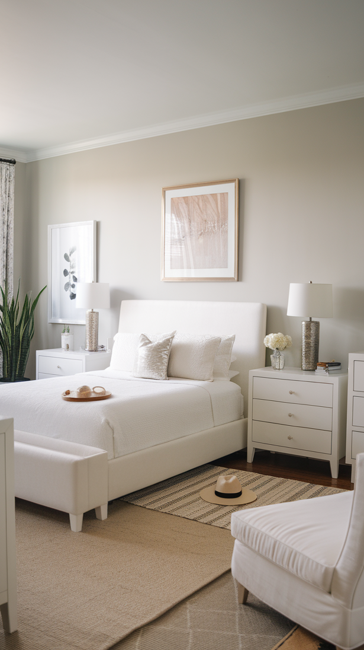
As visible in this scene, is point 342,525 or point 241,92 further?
point 241,92

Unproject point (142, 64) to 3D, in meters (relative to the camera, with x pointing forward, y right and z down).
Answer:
(3.65, -0.26, -1.69)

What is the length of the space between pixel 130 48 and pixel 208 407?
2.35 m

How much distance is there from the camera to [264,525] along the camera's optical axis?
195cm

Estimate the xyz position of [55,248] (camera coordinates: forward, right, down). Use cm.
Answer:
(591, -135, -81)

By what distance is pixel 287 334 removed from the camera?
4.38 metres

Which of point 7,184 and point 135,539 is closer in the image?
point 135,539

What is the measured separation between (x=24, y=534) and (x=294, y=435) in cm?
197

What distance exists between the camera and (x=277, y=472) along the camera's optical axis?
12.7 feet

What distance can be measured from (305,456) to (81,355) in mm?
2233

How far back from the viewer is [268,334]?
4.33m

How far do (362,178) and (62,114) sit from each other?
99.4 inches

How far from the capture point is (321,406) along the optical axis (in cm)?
376

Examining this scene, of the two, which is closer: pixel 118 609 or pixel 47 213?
pixel 118 609

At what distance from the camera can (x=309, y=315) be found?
3.86m

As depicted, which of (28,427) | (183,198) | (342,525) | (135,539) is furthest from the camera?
(183,198)

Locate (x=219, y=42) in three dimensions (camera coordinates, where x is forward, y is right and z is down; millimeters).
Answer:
(3329, 224, -1667)

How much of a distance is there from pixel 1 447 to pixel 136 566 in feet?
3.13

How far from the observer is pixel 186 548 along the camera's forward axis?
2594mm

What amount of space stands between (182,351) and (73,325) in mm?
1934

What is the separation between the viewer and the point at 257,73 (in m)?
3.79

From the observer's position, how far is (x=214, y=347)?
4.18 meters

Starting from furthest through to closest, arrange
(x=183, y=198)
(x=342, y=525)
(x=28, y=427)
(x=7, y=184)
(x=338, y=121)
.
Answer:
(x=7, y=184) > (x=183, y=198) > (x=338, y=121) > (x=28, y=427) > (x=342, y=525)
